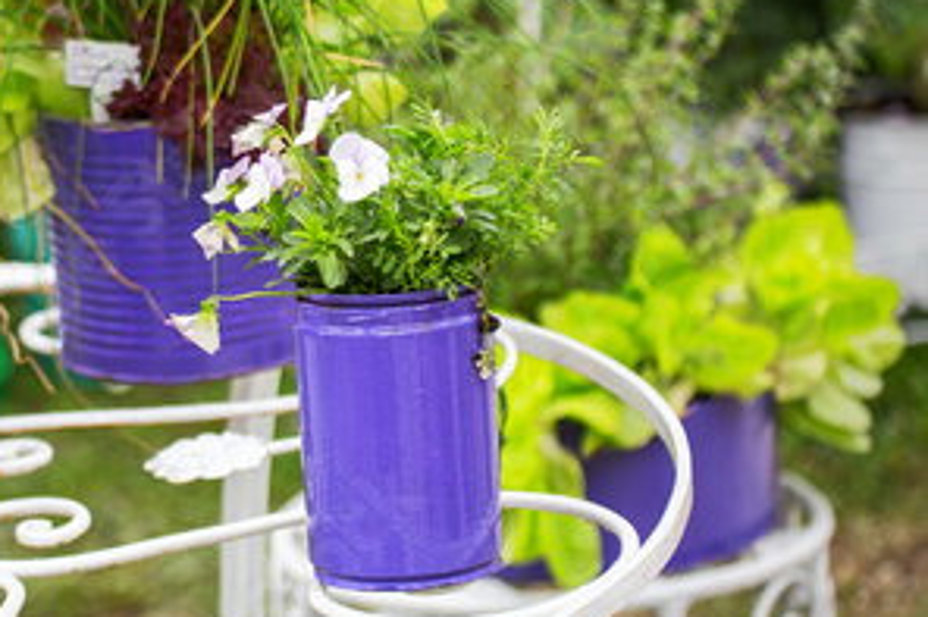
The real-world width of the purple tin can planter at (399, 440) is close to 0.07 metres.
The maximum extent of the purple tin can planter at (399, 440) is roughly 0.11 metres.
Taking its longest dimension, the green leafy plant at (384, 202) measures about 0.14 metres.
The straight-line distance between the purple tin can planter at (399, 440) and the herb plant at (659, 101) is 0.71 metres.
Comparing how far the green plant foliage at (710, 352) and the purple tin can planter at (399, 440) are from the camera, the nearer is the purple tin can planter.
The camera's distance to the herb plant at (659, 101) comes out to 1.68 metres.
